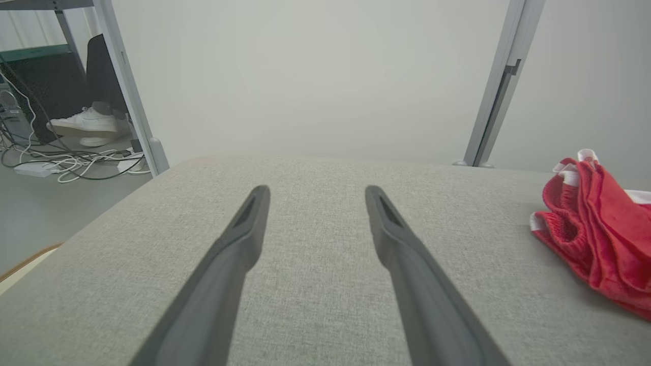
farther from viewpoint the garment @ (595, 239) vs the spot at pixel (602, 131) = The spot at pixel (602, 131)
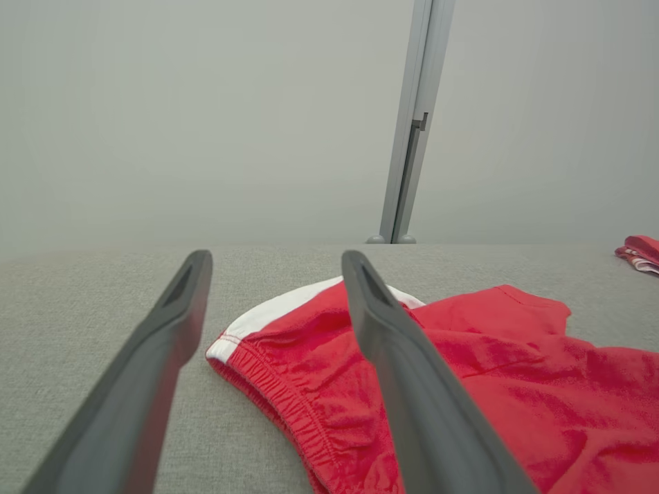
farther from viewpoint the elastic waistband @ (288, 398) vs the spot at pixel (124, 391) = The elastic waistband @ (288, 398)
